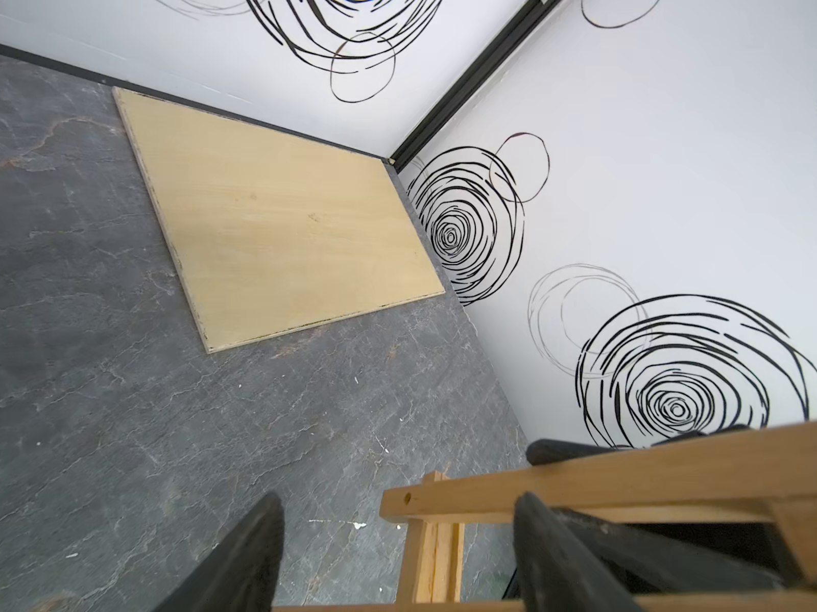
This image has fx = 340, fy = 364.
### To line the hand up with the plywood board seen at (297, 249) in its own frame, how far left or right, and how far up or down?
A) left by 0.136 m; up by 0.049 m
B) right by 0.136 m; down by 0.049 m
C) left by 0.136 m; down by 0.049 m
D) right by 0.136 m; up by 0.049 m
C)

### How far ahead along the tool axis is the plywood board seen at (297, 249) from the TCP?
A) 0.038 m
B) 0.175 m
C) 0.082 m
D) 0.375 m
D)

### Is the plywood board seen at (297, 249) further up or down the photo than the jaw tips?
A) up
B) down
A)

